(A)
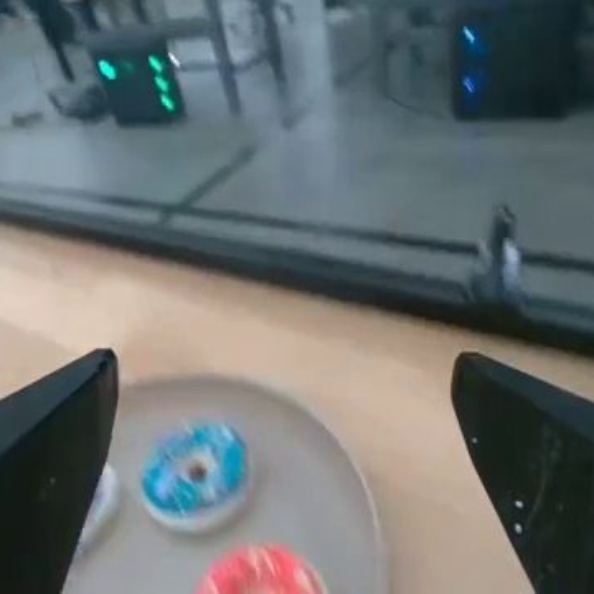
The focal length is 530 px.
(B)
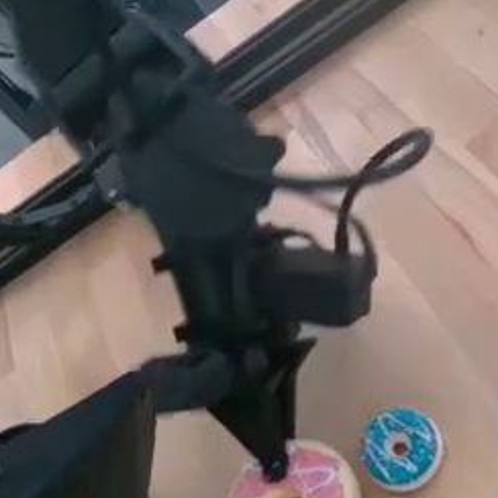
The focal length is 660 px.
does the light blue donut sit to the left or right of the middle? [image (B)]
right
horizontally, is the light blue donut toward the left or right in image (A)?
left
